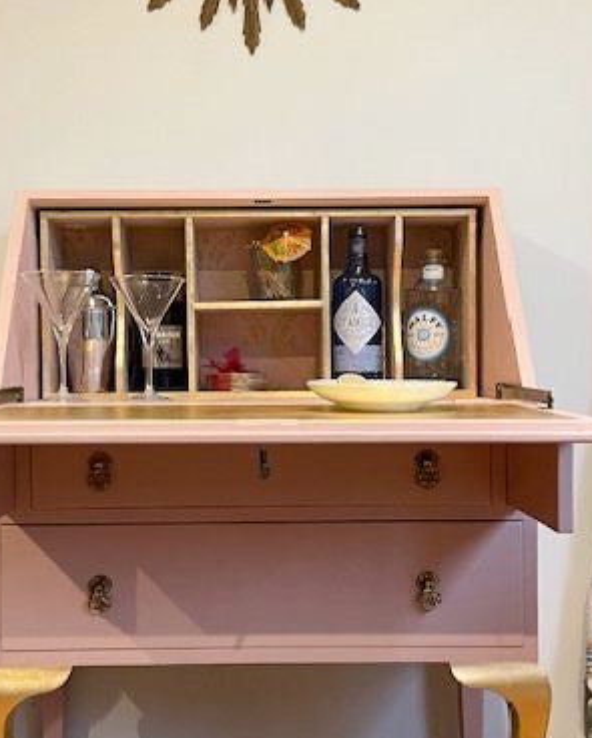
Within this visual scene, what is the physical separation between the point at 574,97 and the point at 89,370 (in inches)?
42.1

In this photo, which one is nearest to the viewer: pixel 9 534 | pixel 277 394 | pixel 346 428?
pixel 346 428

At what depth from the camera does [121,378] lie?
1.62 m

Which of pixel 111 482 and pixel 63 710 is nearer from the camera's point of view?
pixel 111 482

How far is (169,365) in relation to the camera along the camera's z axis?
65.2 inches

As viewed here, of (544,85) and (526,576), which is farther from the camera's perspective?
(544,85)

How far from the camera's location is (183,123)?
70.2 inches

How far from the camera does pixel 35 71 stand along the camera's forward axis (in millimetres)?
1773

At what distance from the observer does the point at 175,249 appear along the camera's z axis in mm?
1740

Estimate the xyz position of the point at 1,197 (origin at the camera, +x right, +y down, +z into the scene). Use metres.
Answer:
(-0.57, -0.33, 1.77)

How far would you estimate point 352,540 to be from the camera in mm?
1382

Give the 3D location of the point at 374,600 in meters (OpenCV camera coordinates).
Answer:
(0.12, 0.34, 1.38)

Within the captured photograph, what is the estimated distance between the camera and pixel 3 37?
5.82 feet

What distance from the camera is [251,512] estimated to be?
1.38 meters

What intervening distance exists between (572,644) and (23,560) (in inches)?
42.4

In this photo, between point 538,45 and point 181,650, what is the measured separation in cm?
131

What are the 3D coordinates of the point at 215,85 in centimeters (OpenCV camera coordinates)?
(-16, -55, 179)

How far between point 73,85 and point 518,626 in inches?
49.8

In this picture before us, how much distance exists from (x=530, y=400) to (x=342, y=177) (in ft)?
2.07

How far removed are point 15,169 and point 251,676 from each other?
42.7 inches

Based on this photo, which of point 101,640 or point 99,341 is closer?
point 101,640

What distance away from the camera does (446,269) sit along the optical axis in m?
1.72

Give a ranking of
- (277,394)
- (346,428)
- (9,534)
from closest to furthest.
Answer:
(346,428) → (9,534) → (277,394)
